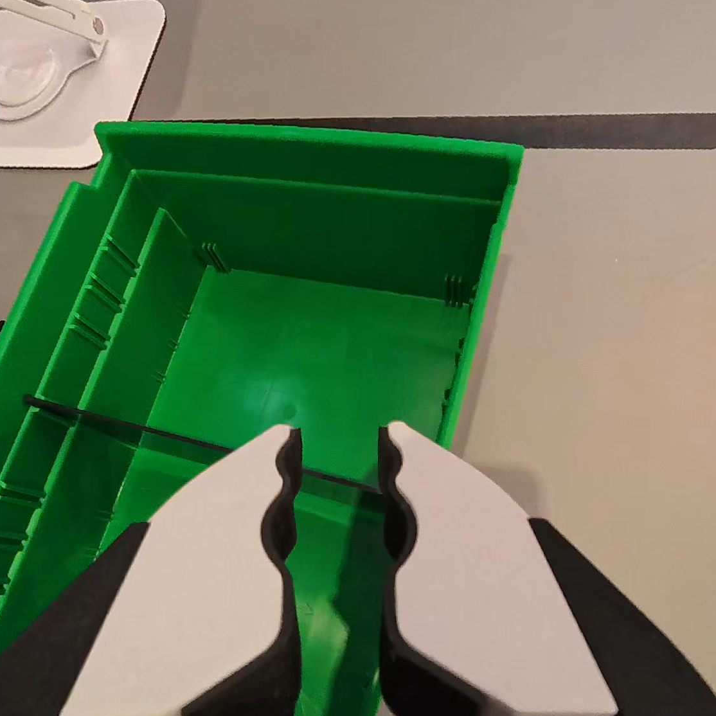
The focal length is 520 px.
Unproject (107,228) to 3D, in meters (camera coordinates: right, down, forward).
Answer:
(-0.134, -0.064, 0.292)

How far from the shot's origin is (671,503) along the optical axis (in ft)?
0.807

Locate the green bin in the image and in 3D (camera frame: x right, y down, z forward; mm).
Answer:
(304,152), at (-25, -88, 260)

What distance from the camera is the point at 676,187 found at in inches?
12.66

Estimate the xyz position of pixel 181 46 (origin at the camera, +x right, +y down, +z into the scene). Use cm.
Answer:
(-14.3, -23.7, 47.0)

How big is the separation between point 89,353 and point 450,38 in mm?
320

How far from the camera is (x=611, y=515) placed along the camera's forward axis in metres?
0.249

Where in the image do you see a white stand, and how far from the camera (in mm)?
(30, 71), 482 mm

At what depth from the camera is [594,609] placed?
7.2cm

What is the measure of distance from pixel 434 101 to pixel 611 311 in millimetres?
190

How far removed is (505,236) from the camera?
1.088 feet

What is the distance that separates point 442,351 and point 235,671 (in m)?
0.254

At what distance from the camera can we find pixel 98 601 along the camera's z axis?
7.2 cm

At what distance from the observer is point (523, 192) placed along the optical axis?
34.2 centimetres

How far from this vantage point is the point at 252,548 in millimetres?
83

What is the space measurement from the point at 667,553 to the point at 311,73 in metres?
0.392
